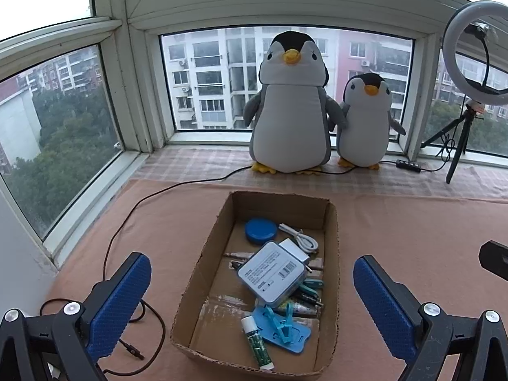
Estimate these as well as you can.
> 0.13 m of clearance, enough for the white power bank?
Yes
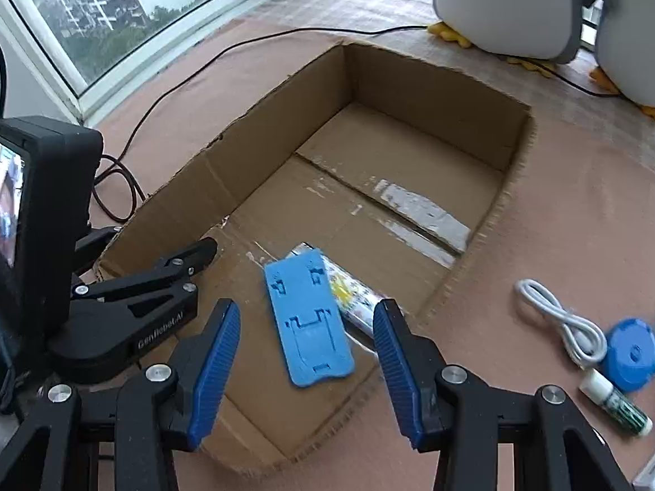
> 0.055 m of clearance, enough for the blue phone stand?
Yes
